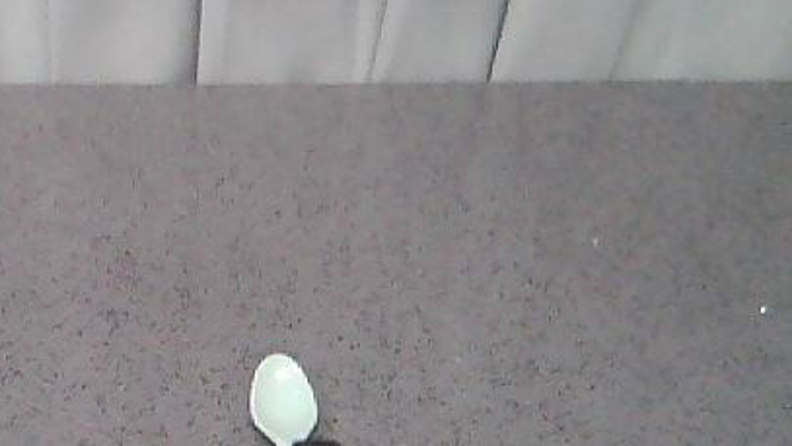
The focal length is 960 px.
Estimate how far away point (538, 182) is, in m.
0.66
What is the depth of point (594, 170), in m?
0.67
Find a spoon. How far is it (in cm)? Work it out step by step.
Pixel: (283, 396)
Edges: (262, 433), (316, 410)
Span in pixels = √((316 - 262)² + (433 - 410)²) = 59 px
Real span ≈ 2.9 cm
Distance = focal length · real span / span in pixels = 960 · 2.9 / 59 = 47.2 cm
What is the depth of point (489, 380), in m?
0.51
